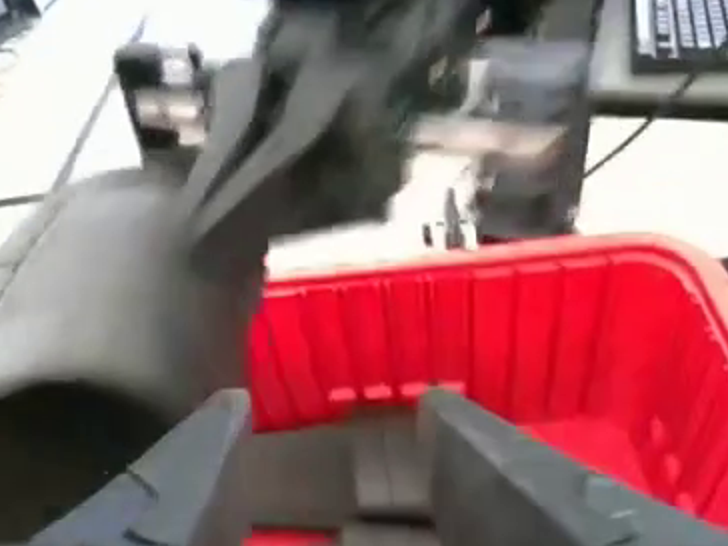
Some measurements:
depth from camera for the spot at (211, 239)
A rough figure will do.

It's about 21 centimeters away.

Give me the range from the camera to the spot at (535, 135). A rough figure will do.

23 centimeters.

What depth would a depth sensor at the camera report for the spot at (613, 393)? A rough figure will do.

It's about 55 centimeters away.

